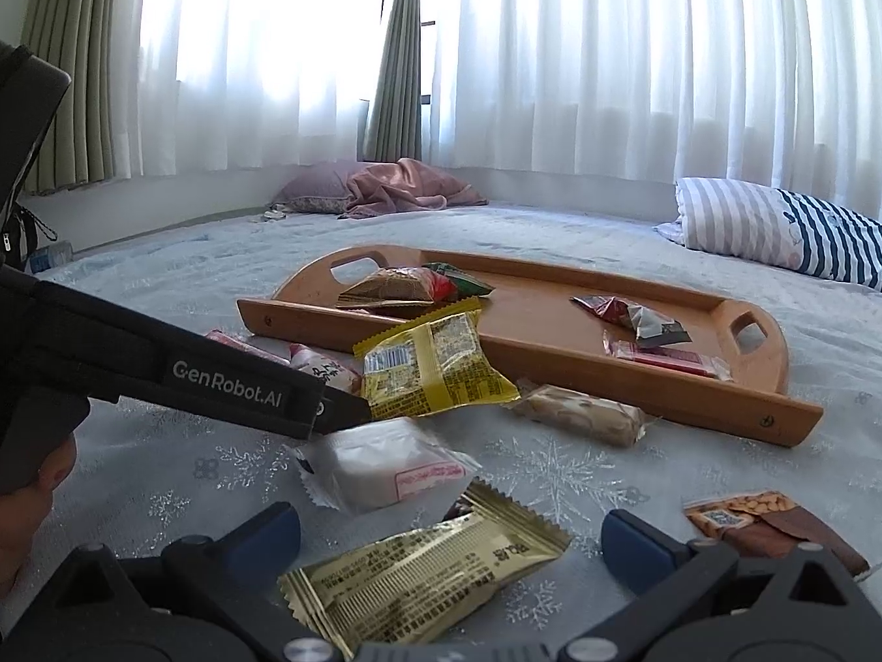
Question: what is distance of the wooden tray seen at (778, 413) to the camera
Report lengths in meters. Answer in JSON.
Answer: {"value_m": 0.208}

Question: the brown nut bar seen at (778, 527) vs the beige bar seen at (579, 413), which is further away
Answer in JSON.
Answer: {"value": "beige bar"}

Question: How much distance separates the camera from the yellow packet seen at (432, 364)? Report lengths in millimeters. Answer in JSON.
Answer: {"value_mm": 222}

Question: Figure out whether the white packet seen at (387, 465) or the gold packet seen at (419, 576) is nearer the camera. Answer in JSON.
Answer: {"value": "gold packet"}

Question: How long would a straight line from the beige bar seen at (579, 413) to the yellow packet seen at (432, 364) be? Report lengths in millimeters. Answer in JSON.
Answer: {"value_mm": 71}

